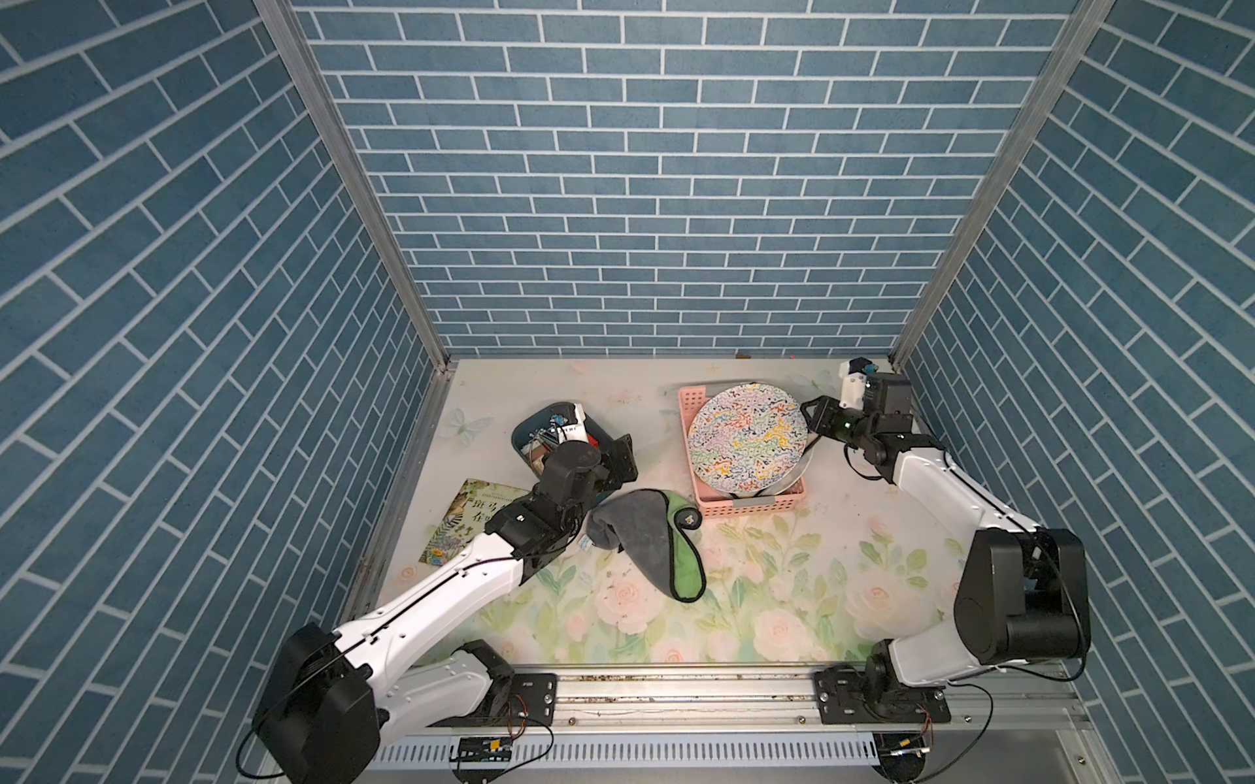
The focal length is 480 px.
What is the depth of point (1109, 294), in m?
0.699
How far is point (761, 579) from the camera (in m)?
0.878
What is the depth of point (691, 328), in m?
1.202
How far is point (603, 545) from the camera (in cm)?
90.2
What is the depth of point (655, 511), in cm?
92.6
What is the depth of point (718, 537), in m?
0.931
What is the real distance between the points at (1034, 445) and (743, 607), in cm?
57.9
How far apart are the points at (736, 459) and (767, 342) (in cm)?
39.6
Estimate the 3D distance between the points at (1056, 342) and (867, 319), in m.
0.428
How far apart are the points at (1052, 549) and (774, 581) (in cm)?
47.3
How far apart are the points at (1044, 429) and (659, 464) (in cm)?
68.8
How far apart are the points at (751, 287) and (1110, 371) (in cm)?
63.8
